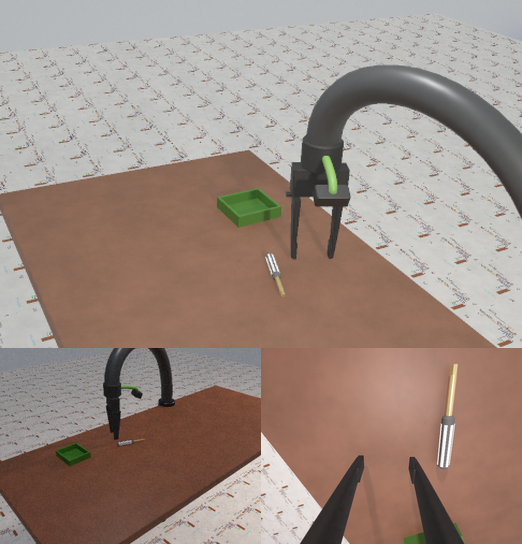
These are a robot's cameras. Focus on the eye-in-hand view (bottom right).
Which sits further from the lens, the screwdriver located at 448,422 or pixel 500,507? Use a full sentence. Measured from the camera, the farther of pixel 500,507 and the screwdriver located at 448,422 is pixel 500,507.
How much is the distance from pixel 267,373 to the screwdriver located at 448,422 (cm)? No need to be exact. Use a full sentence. The segment joining pixel 267,373 and the screwdriver located at 448,422 has a length of 20cm.
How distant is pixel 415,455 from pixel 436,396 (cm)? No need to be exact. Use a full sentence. The distance from pixel 436,396 to pixel 415,455 is 8cm.
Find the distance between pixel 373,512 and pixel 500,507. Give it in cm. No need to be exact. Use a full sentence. As the crow flies, pixel 373,512 to pixel 500,507 is 21cm.
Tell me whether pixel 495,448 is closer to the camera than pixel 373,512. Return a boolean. True
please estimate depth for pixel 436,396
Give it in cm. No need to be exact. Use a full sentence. Looking through the camera, pixel 436,396 is about 16cm away.
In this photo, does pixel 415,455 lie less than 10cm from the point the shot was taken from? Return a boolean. False
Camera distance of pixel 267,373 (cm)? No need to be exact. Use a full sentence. From the lens, pixel 267,373 is about 15cm away.
